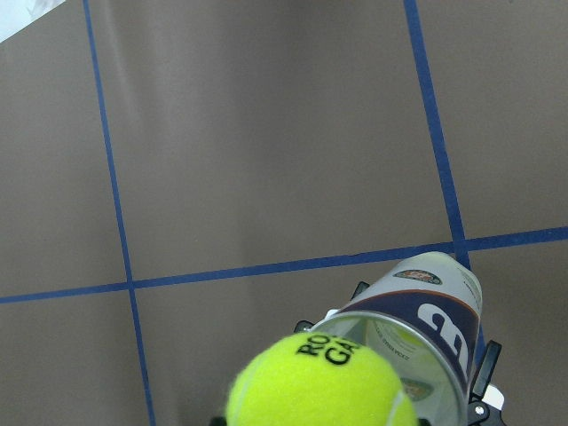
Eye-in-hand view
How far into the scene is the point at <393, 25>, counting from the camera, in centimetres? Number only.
36.5
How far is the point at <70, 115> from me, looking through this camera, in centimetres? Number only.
57.2
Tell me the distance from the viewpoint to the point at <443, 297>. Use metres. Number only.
0.208
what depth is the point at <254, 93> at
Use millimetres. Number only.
434
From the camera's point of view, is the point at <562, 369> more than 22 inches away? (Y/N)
N
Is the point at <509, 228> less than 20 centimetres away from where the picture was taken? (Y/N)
N
